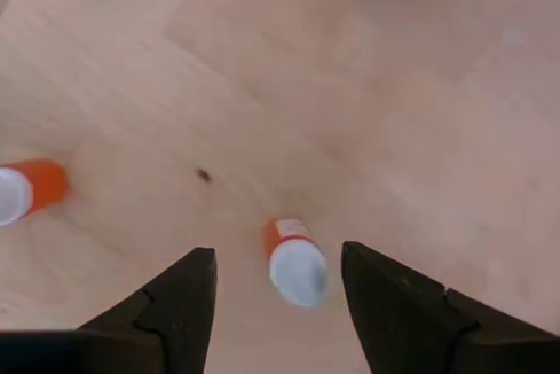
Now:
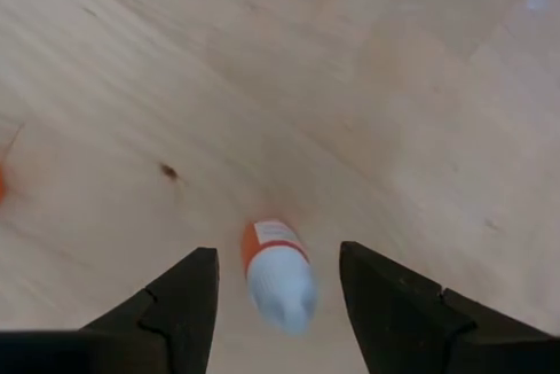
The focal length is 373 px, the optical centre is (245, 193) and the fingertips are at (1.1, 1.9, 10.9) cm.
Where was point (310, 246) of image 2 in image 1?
[322, 240]
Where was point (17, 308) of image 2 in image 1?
[71, 292]
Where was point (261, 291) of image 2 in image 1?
[281, 278]
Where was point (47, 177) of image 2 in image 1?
[103, 179]
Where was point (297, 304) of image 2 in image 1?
[311, 289]
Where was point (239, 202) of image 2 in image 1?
[262, 202]
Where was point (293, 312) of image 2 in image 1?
[308, 296]
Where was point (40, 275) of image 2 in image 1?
[92, 264]
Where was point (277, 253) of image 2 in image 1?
[295, 245]
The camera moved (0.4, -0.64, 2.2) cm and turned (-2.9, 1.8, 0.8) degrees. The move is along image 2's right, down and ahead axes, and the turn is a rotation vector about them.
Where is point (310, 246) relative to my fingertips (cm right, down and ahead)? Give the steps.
In image 1: (322, 240)
Lens distortion: small
Without the rotation = (322, 240) rotated by (2.9, -1.8, -0.8) degrees = (310, 220)
Parallax in y = 220 - 246 = -26 px
Pixels from centre = 220 - 193 = 27 px
Depth = (focal length * move down - pixels from centre * move ahead) / parallax = (373 * (-0.64) - 27 * 2.2) / (-26) = (-238.72 - 59.4) / (-26) = -298.12 / (-26) = 11.5 cm
Right of the camera = (x - centre x) * depth / focal length = (310 - 245) * 11.5 / 373 = 2.0 cm
Down from the camera = (y - centre y) * depth / focal length = (246 - 193) * 11.5 / 373 = 1.6 cm
Offset = (right, down, depth) - fingertips = (2.0, 1.6, 11.5) - (1.1, 1.9, 10.9) = (0.9, -0.3, 0.6) cm
Would closing now pinch that exact spot? maybe
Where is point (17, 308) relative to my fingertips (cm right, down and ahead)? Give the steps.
In image 1: (71, 292)
Lens distortion: small
Without the rotation = (71, 292) rotated by (2.9, -1.8, -0.8) degrees = (60, 276)
Parallax in x = 60 - 17 = 43 px
Pixels from centre = 60 - 245 = -185 px
Depth = (focal length * move right - pixels from centre * move ahead) / parallax = (373 * 0.4 - (-185) * 2.2) / 43 = (149.2 - (-407)) / 43 = 556.2 / 43 = 12.9 cm
Right of the camera = (x - centre x) * depth / focal length = (17 - 245) * 12.9 / 373 = -7.9 cm
Down from the camera = (y - centre y) * depth / focal length = (308 - 193) * 12.9 / 373 = 4.0 cm
Offset = (right, down, depth) - fingertips = (-7.9, 4.0, 12.9) - (1.1, 1.9, 10.9) = (-9.0, 2.1, 2.0) cm
Would closing now pinch that exact spot? no
